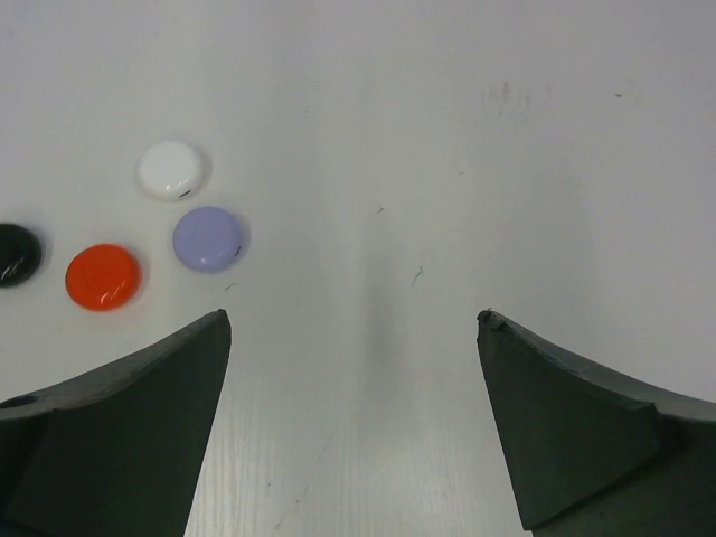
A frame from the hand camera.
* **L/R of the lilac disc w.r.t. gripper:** left
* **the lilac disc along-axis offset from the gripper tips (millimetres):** 129
